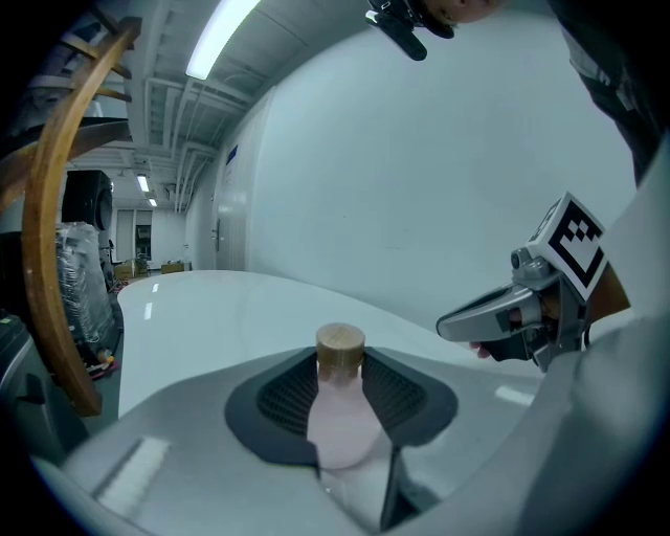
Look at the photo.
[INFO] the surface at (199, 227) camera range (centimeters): 193.3
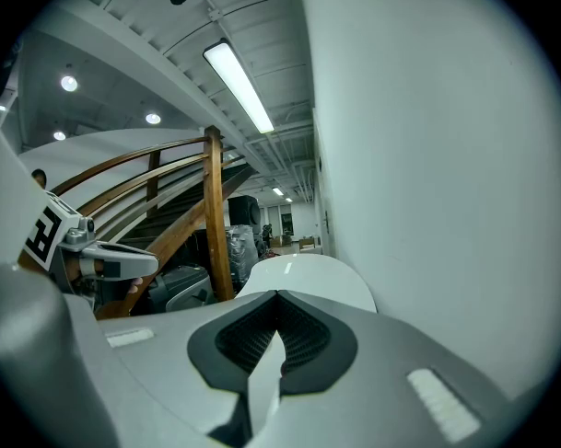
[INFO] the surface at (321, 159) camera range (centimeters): 151.9
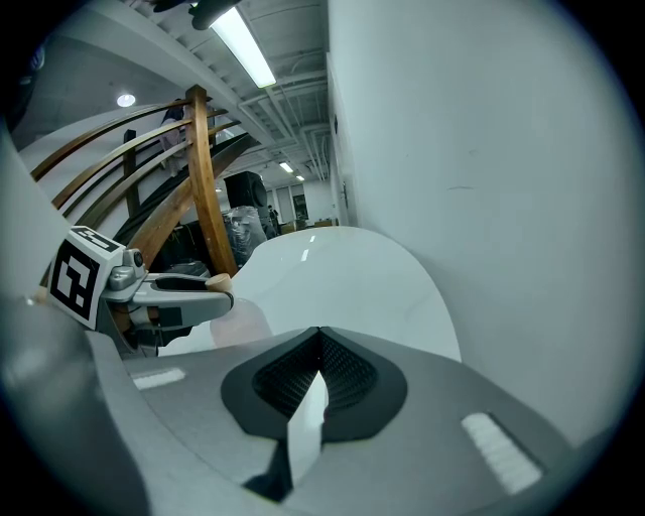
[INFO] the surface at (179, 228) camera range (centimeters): 122.6
